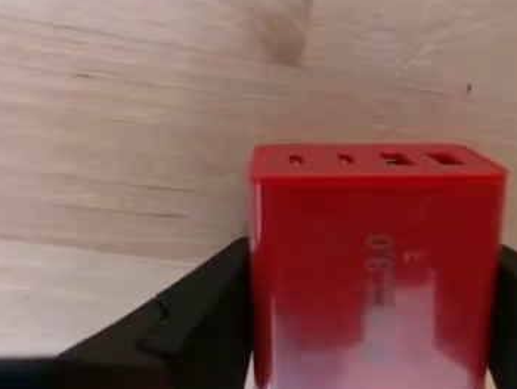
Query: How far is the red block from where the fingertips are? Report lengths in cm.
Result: 2.8 cm
